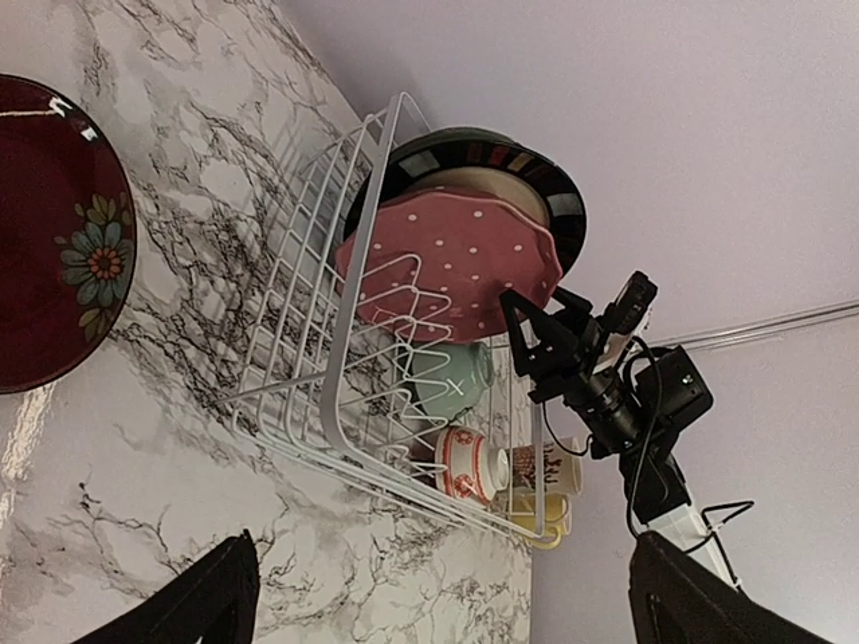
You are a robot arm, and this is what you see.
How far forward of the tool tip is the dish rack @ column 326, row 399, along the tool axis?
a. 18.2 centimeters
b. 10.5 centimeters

b. 10.5 centimeters

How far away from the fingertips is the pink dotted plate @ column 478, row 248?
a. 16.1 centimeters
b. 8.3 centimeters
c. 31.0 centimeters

c. 31.0 centimeters

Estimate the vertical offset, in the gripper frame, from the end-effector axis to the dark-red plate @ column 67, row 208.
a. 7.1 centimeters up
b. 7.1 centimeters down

a. 7.1 centimeters up

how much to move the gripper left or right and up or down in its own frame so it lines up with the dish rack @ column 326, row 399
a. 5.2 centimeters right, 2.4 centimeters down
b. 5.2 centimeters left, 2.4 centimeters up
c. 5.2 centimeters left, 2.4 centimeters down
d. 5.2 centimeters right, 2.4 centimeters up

c. 5.2 centimeters left, 2.4 centimeters down

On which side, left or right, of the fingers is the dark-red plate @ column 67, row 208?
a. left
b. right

a. left

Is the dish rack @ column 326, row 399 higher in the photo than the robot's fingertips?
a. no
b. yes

b. yes

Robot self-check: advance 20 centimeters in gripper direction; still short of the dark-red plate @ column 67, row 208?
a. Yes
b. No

b. No

